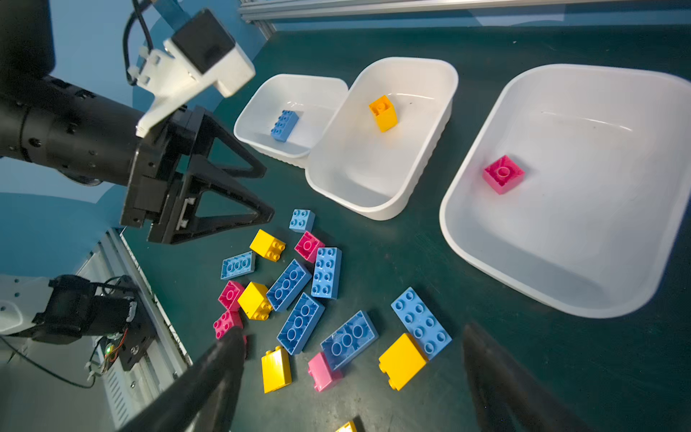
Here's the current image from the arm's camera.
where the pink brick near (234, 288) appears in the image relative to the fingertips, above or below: Above.
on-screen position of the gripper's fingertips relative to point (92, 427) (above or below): Above.
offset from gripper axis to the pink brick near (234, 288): 18 cm to the left and 21 cm down.
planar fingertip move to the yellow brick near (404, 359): 6 cm to the right and 16 cm down.
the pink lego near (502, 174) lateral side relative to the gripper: Right.
